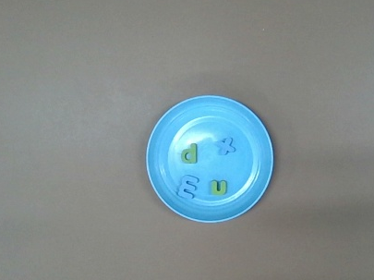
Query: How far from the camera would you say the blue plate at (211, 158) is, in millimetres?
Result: 583
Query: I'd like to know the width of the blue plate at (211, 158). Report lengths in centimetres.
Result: 20.1
